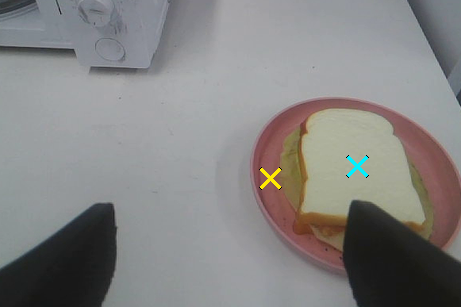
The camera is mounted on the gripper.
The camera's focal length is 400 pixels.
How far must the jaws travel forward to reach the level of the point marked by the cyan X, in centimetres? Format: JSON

{"estimate_cm": 23.5}

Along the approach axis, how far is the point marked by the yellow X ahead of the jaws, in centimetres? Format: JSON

{"estimate_cm": 26.9}

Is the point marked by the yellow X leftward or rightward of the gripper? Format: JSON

{"estimate": "right"}

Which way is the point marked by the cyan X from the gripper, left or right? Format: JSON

{"estimate": "right"}

